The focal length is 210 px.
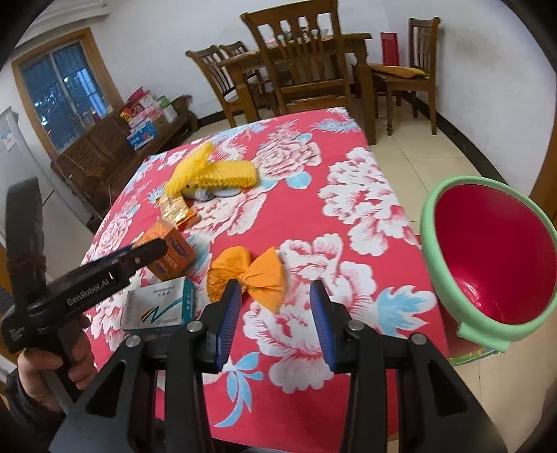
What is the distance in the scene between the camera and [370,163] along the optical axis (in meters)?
0.26

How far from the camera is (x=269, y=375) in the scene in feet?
0.44

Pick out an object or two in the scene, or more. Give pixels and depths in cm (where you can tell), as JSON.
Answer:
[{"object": "red bin", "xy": [494, 261]}, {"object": "orange wrapper", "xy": [249, 274], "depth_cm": 17.8}]

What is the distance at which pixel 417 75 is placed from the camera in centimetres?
93.2

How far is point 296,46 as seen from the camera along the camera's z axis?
0.68 meters

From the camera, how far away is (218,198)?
0.29 m

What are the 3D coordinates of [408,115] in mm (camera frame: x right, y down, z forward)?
(1154, -1021, 1426)

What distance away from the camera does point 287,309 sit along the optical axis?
16.6cm

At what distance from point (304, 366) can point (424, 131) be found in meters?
1.77

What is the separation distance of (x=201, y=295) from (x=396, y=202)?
22.4cm

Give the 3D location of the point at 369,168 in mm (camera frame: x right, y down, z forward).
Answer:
(120, -81, 252)

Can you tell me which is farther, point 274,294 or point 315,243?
point 315,243

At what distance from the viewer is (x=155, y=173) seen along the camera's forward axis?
1.465 ft

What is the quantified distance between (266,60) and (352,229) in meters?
0.97

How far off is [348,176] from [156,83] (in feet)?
9.90

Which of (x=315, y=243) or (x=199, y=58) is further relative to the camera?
(x=199, y=58)

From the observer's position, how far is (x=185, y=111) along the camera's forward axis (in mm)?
2257

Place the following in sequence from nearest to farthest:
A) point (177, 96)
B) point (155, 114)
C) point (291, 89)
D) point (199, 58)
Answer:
point (291, 89), point (199, 58), point (155, 114), point (177, 96)
